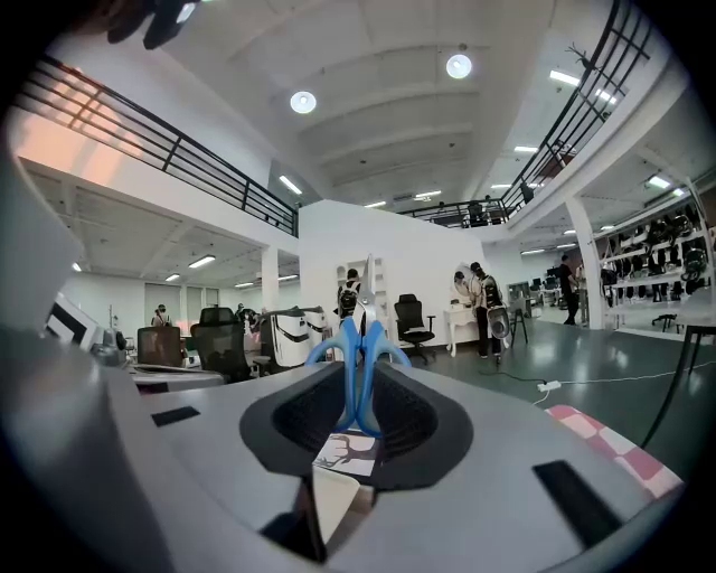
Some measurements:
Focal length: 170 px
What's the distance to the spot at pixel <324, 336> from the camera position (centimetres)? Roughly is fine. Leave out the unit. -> 313
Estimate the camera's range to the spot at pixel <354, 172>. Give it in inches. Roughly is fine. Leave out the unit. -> 236
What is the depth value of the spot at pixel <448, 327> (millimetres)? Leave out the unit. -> 2840
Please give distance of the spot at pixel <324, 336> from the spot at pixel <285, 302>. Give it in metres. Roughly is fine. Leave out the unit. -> 4.11
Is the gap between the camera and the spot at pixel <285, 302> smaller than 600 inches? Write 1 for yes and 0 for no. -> 1
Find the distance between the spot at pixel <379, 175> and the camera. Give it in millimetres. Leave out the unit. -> 6083
